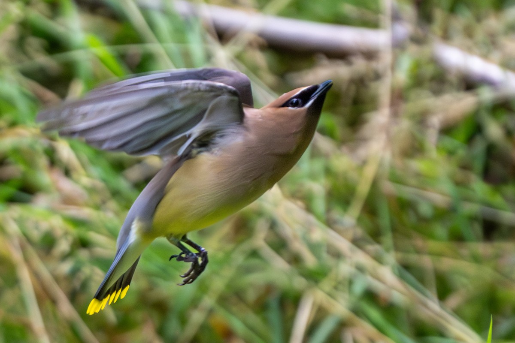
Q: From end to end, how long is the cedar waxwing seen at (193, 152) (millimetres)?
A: 153 mm
